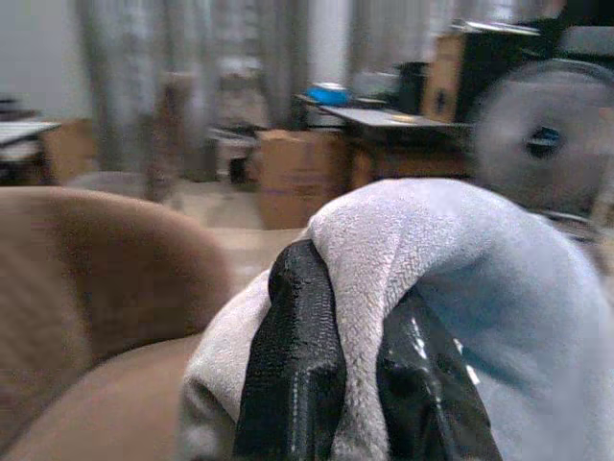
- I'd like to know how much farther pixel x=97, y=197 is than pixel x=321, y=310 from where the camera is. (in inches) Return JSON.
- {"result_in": 27.0}
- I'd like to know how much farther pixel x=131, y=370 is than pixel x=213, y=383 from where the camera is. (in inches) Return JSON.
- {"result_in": 25.0}
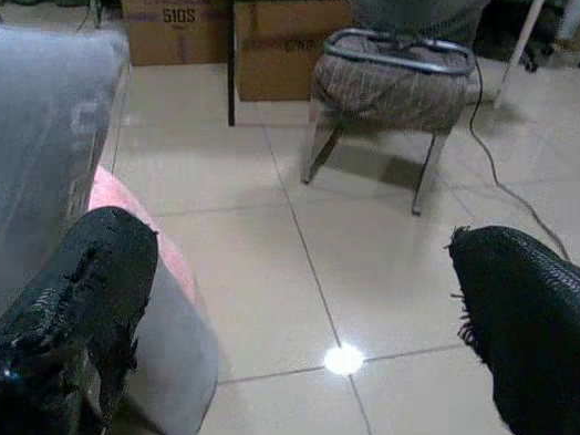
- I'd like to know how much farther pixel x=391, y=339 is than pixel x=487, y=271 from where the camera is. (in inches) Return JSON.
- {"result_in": 37.9}
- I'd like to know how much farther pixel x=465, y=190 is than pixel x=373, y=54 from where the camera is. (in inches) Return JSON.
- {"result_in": 10.6}
